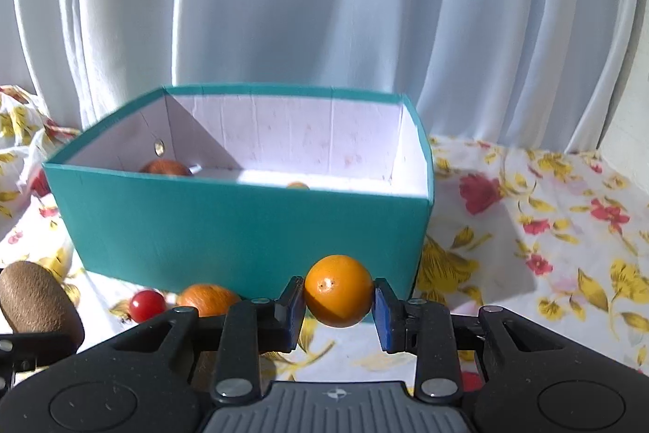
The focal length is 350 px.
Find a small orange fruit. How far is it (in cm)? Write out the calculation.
Location: (338, 286)
Endpoints: (338, 254), (338, 327)
Size in pixels = 327 - 254 = 73 px
Actual size ≈ 2.7 cm
Distance = focal length · actual size / size in pixels = 350 · 2.7 / 73 = 12.9 cm
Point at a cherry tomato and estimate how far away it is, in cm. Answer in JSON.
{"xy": [147, 303], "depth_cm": 21.0}
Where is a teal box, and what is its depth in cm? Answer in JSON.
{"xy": [230, 225], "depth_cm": 19.7}
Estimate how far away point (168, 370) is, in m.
0.058
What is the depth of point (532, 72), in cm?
44.3
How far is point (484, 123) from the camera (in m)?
0.504
